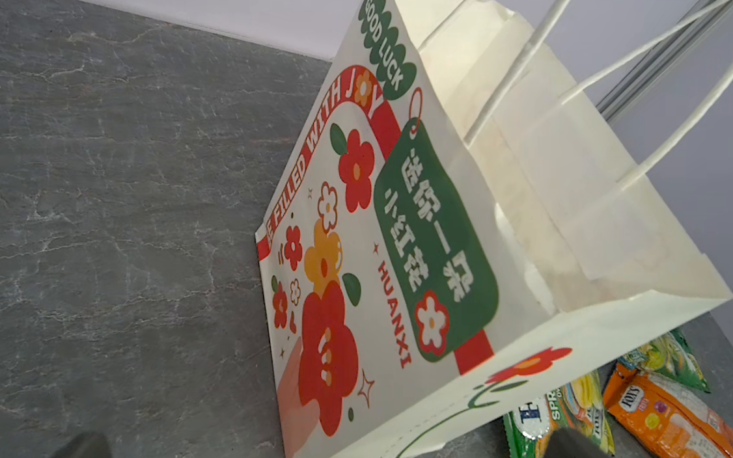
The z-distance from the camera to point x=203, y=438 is 321 millimetres.
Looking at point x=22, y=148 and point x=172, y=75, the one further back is point x=172, y=75.
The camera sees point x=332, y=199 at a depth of 285 millimetres.
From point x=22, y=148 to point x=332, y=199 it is 316 millimetres.
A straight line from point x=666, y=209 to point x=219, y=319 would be 319 millimetres long.
